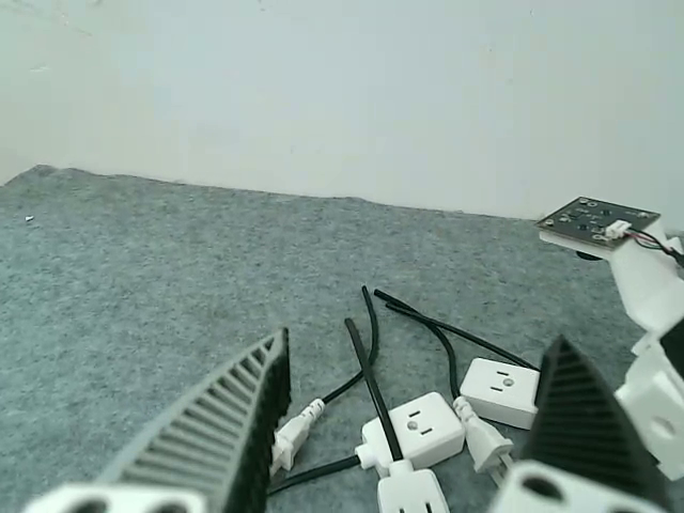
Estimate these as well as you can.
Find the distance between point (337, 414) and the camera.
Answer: 13.0 in
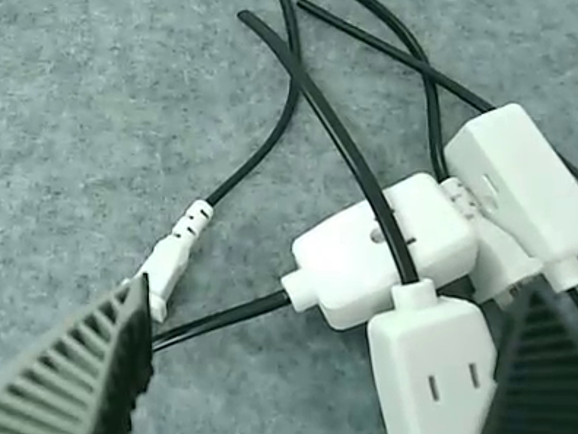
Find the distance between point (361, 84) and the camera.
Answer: 8.5 in
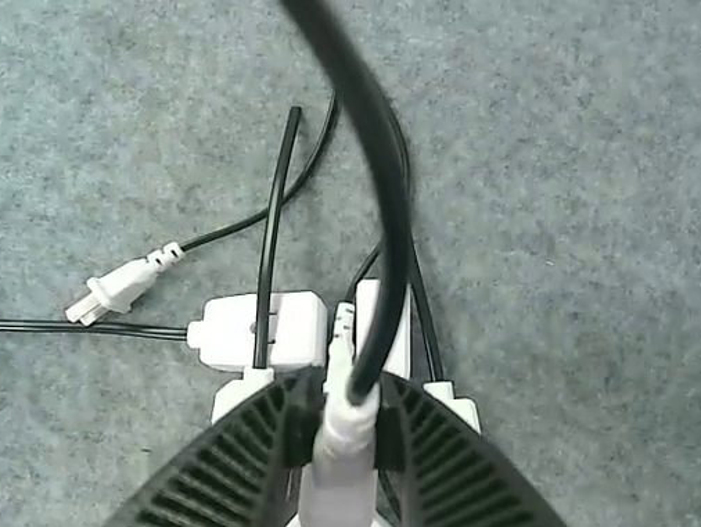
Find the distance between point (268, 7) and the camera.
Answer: 12.2 in
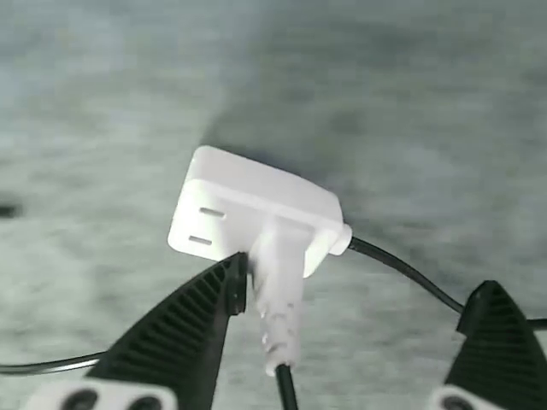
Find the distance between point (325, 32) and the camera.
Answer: 3.9 in
